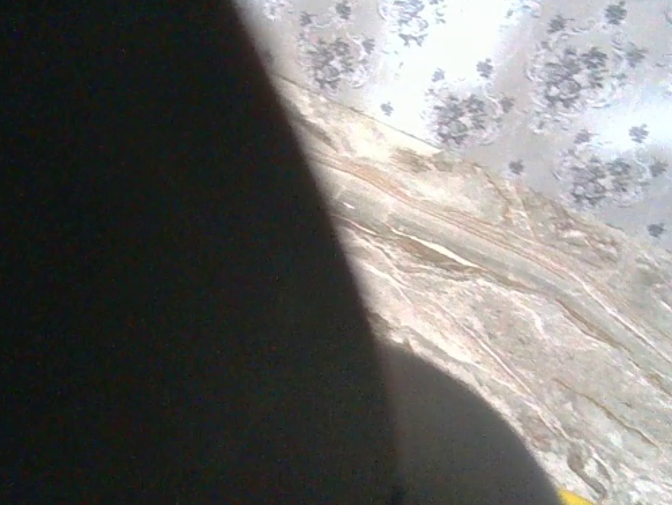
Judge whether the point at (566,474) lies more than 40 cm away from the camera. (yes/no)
no

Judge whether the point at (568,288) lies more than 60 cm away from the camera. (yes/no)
no

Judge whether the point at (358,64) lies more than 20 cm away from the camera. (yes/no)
yes

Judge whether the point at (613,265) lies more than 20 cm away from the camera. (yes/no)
yes

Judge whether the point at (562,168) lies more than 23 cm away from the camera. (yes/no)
yes

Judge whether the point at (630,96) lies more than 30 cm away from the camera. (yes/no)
yes

